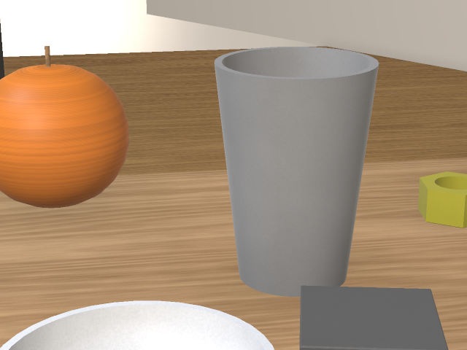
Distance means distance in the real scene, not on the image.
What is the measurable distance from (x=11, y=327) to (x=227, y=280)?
0.093 m

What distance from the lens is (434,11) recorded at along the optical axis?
13.744 ft

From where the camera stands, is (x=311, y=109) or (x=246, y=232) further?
(x=246, y=232)

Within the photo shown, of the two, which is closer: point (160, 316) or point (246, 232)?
point (160, 316)

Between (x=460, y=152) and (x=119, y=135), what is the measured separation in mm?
2630

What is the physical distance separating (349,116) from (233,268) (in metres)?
0.093

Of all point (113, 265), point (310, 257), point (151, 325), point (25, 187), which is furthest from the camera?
point (25, 187)

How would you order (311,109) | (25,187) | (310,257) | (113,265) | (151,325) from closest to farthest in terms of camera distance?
(151,325) < (311,109) < (310,257) < (113,265) < (25,187)

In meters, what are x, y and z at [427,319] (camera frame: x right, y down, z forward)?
(0.057, 0.042, 0.284)

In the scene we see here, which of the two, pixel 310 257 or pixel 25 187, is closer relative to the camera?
pixel 310 257

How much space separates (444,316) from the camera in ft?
1.238

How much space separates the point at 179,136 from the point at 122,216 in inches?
106.26

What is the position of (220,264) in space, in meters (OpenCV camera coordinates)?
(-0.006, 0.039, 0.427)

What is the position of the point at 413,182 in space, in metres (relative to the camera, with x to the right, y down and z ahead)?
(0.099, 0.004, 0.534)

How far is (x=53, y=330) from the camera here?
1.058 ft

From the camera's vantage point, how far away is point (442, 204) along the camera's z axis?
46.9 centimetres

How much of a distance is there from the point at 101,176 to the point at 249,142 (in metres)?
0.125

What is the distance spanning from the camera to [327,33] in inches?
184.08

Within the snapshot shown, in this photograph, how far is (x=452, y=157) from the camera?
9.670 ft

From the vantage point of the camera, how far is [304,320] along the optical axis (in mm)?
284

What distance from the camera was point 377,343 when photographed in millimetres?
270

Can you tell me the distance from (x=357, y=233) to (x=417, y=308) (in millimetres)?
170

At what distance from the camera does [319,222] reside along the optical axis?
38.3cm
